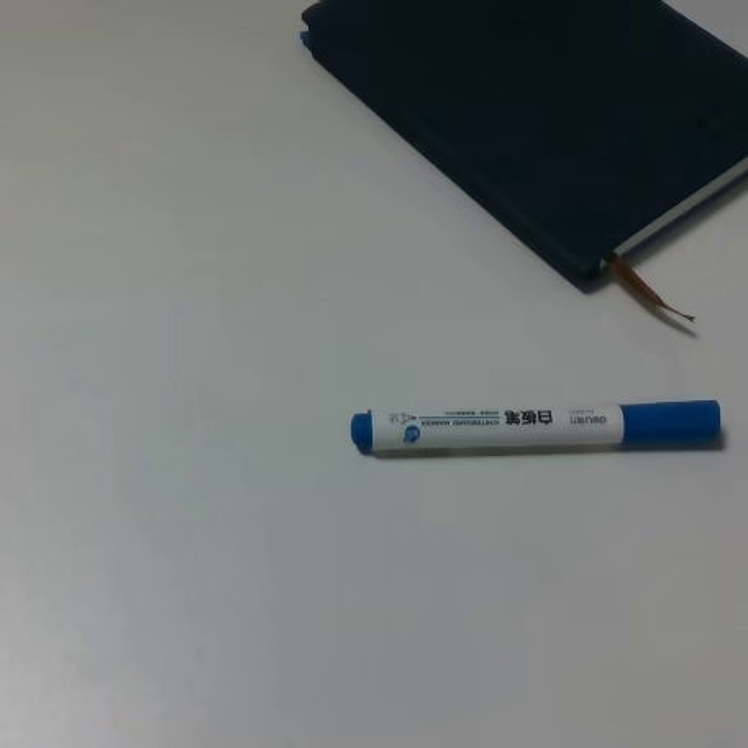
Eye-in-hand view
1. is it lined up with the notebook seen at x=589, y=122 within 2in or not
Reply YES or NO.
NO
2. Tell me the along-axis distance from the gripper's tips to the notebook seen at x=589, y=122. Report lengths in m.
about 0.382m
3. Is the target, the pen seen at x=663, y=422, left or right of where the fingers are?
right
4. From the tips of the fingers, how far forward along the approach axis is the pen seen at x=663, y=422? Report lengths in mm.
about 249mm
